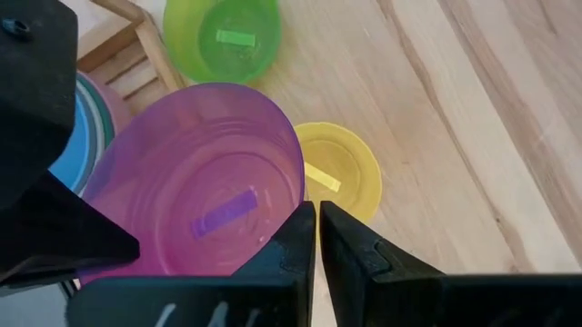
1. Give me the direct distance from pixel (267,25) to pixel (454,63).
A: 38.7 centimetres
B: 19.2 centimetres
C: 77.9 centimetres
B
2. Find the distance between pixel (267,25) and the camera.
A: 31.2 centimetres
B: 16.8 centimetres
A
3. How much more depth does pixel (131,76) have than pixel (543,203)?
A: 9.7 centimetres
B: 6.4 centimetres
B
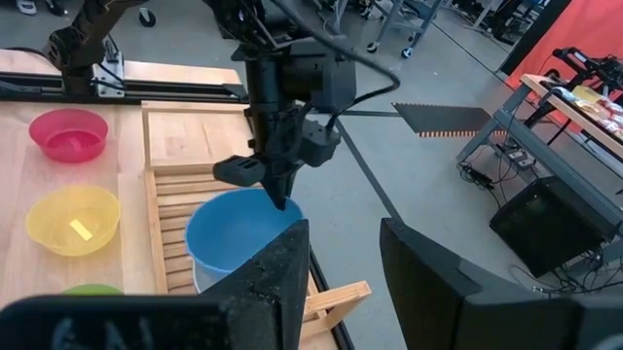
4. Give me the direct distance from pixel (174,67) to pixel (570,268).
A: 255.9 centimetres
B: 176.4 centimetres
A
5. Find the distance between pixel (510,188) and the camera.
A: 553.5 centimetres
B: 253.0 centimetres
B
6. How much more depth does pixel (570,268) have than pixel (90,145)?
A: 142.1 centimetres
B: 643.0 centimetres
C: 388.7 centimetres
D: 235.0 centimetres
A
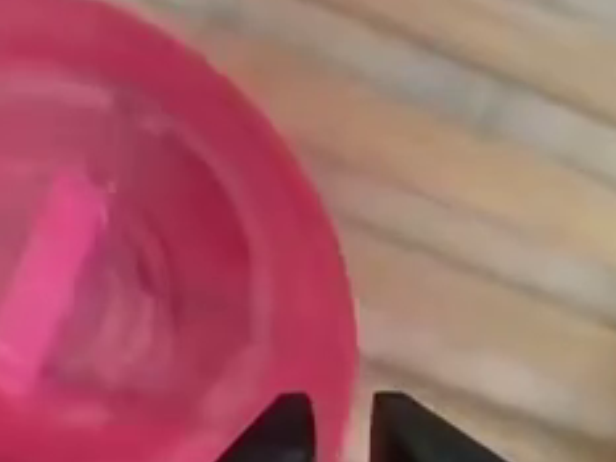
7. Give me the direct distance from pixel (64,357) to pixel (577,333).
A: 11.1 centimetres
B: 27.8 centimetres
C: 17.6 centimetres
A
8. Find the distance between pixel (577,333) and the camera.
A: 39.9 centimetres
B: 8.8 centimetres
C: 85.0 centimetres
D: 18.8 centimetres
D
